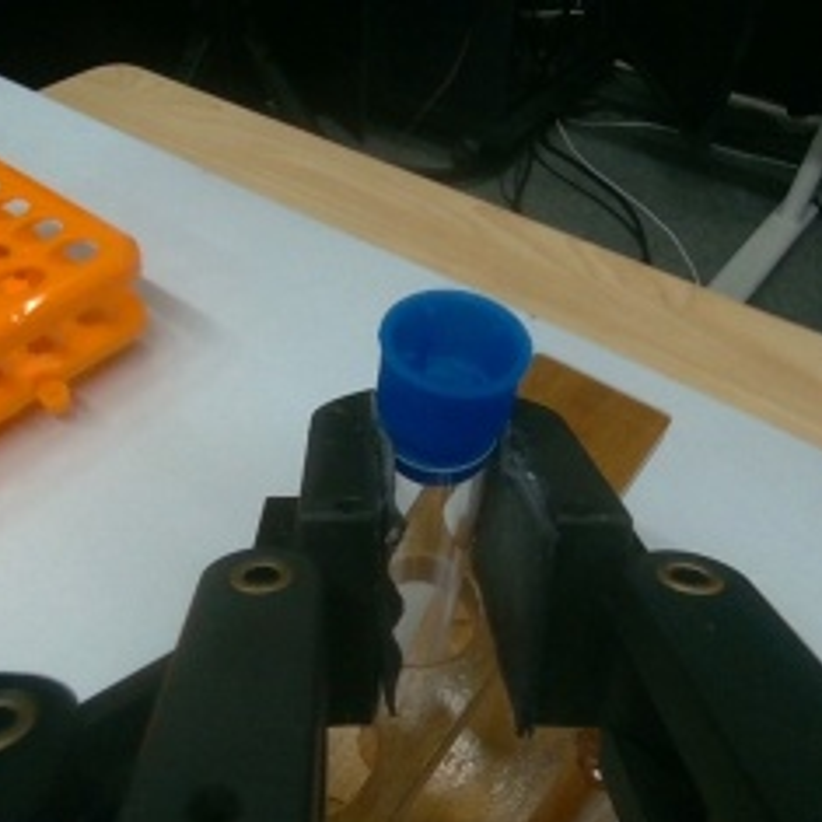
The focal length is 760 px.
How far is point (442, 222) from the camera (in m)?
0.415
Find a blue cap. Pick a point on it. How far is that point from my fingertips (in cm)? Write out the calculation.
Where the fingertips would meet: at (415, 463), depth: about 11.2 cm
Blue cap: at (456, 341), depth: about 7.3 cm
Ahead = object depth - fingertip depth = 7.3 - 11.2 = -3.9 cm
Right of the fingertips: about 0.1 cm
Down from the fingertips: about -1.4 cm
Distance = sqrt(ahead^2 + right^2 + down^2) = sqrt((-3.9)^2 + 0.1^2 + (-1.4)^2) = 4.1 cm
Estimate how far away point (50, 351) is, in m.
0.276
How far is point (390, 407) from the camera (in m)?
0.073
